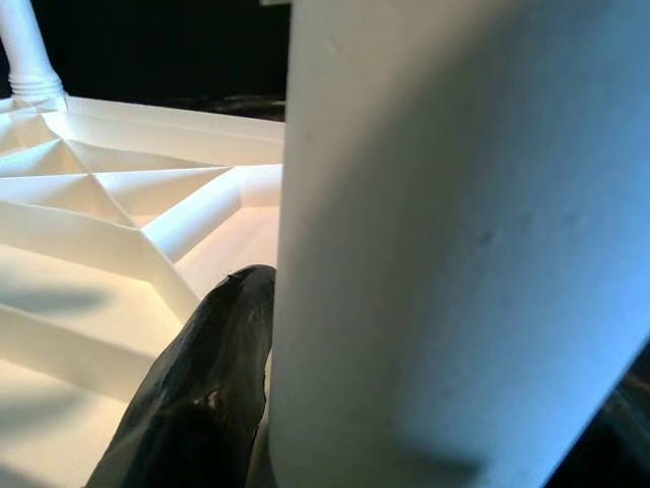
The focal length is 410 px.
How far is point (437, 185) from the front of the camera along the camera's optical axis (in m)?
0.049

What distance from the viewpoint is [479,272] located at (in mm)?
52

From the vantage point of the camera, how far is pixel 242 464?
66 millimetres

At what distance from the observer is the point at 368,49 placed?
0.048 meters

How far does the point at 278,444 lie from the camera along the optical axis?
7.0 centimetres

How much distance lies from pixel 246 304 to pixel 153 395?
2.2 cm

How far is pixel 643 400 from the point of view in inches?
2.35

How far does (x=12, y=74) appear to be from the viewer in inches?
14.96

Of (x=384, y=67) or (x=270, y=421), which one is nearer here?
(x=384, y=67)

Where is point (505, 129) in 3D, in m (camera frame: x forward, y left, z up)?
(0.045, -0.020, 0.012)

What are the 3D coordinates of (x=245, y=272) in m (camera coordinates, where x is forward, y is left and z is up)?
(0.085, 0.017, -0.007)

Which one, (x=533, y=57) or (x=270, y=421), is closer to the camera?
(x=533, y=57)

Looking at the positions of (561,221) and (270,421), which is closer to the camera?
(561,221)

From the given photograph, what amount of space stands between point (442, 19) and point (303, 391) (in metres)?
0.053

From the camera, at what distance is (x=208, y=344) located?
0.216 feet

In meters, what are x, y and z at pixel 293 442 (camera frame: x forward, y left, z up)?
(0.066, 0.005, -0.033)

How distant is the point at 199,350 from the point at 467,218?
4.5 cm

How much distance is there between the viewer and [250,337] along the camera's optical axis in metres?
0.072

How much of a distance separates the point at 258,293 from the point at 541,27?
0.203 ft
